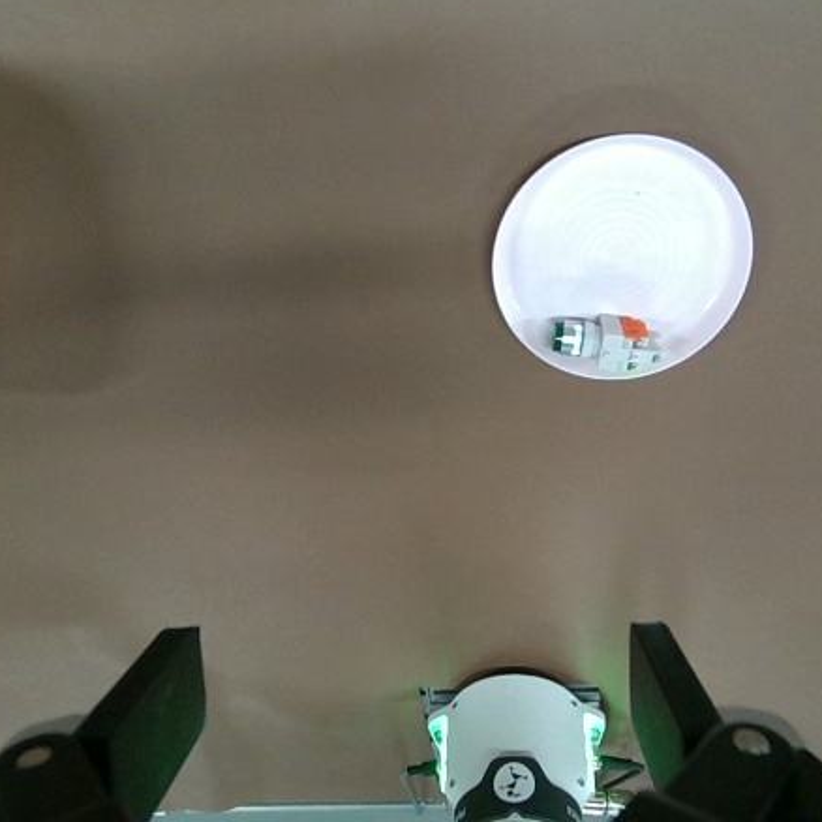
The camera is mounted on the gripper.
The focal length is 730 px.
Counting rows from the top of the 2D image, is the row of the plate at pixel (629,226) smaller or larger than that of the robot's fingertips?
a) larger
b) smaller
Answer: b) smaller
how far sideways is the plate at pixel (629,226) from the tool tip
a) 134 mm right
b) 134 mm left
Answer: a) 134 mm right
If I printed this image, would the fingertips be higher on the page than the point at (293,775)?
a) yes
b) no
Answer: a) yes
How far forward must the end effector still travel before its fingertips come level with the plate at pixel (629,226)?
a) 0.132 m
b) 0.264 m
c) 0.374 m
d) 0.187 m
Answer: c) 0.374 m
